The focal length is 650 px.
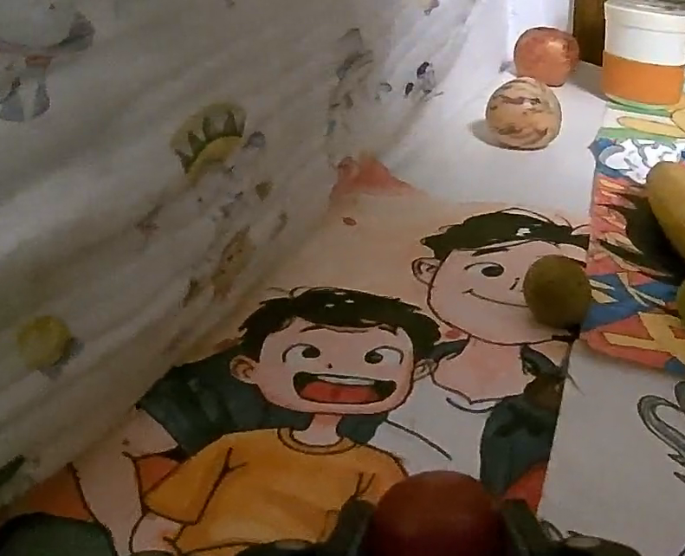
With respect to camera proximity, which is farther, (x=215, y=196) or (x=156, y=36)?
(x=215, y=196)

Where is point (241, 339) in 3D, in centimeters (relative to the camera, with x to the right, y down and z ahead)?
(-3.9, 2.3, 24.2)

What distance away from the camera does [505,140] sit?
42.9cm

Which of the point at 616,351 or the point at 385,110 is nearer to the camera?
the point at 616,351

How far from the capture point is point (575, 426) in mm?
191

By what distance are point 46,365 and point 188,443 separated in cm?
6.3

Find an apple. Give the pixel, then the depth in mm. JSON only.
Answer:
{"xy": [547, 56], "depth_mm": 568}

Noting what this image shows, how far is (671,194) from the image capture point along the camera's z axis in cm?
28.8

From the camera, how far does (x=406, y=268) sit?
29.3cm

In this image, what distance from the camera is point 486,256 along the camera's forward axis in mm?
301

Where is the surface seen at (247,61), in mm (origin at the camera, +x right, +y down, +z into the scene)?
(-33, -71, 202)

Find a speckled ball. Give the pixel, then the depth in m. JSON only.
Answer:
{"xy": [521, 113], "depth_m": 0.411}

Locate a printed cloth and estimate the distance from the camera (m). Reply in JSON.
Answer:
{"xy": [41, 108], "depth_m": 0.135}

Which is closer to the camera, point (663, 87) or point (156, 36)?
point (156, 36)

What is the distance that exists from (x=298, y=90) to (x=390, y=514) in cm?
16.3

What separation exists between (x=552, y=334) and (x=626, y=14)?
0.40 meters

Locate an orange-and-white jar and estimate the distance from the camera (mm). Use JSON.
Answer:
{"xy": [647, 48], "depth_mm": 502}

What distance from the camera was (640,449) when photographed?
0.18 meters

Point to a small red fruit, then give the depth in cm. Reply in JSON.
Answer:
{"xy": [439, 524], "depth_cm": 12.6}

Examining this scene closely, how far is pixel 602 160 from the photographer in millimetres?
410

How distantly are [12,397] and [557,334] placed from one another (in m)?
0.19

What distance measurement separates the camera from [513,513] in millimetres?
122
